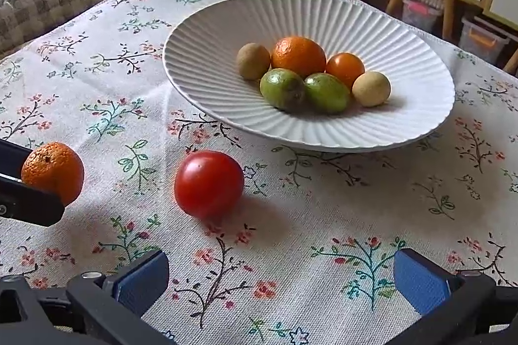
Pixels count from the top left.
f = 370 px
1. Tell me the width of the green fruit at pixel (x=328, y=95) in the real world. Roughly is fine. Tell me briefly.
Close to 3 centimeters.
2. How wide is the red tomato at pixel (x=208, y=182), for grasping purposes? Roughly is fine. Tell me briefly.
3 centimeters wide.
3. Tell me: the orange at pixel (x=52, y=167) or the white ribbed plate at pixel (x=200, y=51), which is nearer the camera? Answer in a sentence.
The orange is the nearer one.
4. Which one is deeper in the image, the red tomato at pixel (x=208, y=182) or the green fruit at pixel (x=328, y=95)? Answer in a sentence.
I'd go with the green fruit.
